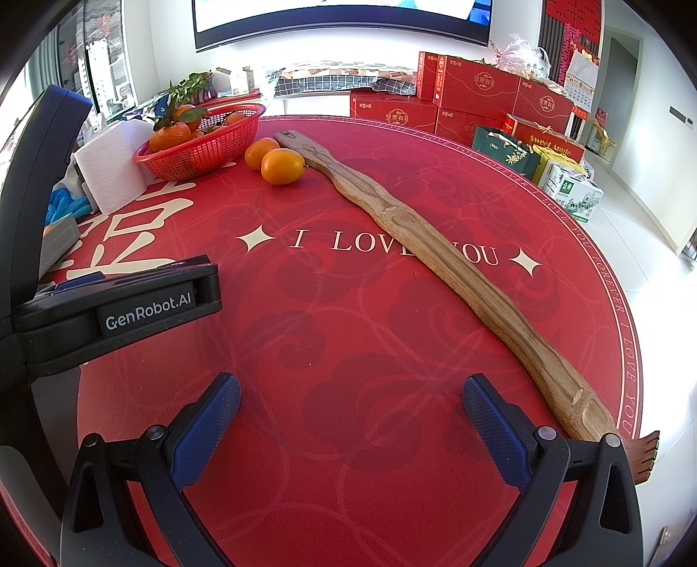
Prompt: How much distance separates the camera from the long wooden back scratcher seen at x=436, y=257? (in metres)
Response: The long wooden back scratcher seen at x=436, y=257 sits about 0.150 metres away.

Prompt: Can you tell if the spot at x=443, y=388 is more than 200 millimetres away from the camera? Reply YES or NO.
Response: NO

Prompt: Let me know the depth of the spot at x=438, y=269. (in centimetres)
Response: Approximately 14.7 centimetres.

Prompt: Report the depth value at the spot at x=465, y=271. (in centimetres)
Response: The camera is 14.4 centimetres from the spot at x=465, y=271.

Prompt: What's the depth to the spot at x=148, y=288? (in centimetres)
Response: 7.8 centimetres or so.

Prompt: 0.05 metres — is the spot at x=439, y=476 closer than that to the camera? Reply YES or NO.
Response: NO

